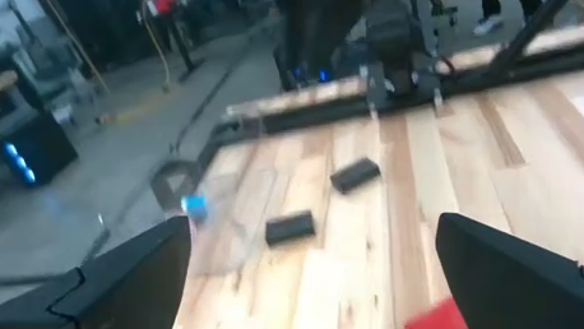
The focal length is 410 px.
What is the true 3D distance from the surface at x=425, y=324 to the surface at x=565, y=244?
about 16.4 cm
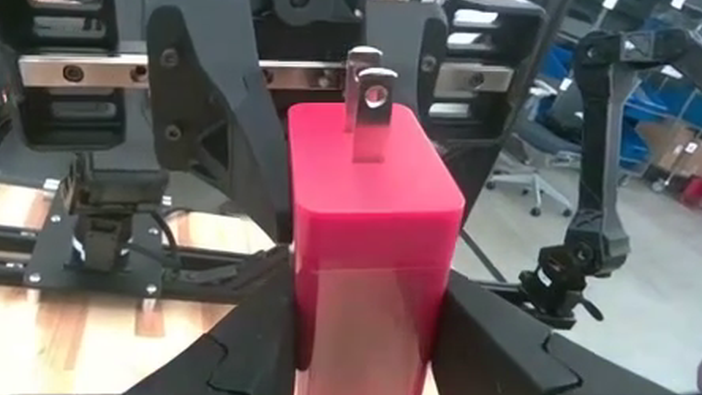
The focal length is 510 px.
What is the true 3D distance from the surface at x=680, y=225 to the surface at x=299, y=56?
about 572.5 cm
